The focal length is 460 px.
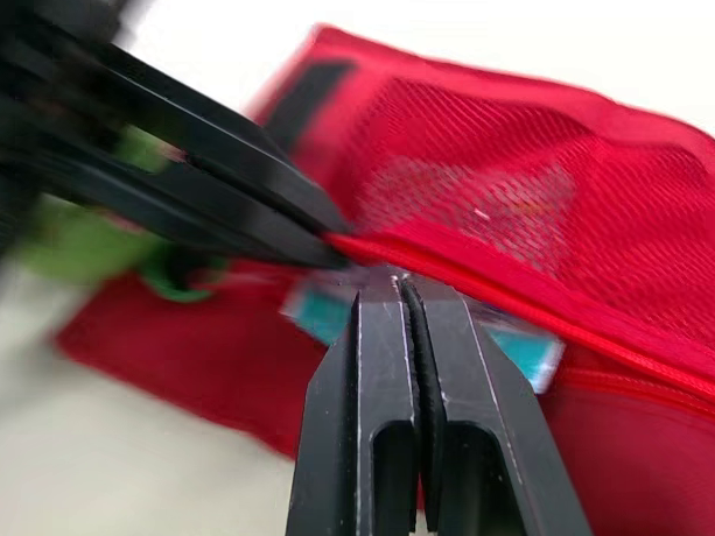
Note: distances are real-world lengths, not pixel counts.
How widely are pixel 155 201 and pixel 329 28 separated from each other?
144mm

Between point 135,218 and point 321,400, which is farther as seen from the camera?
point 135,218

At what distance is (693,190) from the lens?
5.74 inches

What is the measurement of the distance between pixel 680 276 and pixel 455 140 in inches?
3.13

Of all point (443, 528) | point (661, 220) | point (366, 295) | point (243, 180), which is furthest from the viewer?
point (661, 220)

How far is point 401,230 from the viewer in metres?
0.122

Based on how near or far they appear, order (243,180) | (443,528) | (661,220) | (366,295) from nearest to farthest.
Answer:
(443,528) → (366,295) → (243,180) → (661,220)

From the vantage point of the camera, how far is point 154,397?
119 millimetres

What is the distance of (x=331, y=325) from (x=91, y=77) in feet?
0.252

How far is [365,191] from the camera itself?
0.144 metres

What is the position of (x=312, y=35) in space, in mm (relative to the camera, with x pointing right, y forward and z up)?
(-23, 223, 115)

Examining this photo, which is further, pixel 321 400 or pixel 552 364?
pixel 552 364

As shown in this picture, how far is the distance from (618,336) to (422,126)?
94 mm

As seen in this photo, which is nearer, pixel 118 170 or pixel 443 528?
pixel 443 528

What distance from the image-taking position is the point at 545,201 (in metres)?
0.142

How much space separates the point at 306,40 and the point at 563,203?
0.490 ft

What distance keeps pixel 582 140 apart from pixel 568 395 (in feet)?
0.312

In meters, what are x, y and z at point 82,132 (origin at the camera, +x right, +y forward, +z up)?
(-0.060, 0.097, 0.029)

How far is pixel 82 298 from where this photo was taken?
0.136m

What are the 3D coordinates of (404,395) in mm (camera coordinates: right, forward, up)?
(6, 60, -17)

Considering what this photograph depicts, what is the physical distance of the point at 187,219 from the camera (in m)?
0.103

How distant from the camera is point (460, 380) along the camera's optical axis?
63mm

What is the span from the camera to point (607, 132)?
6.28 inches
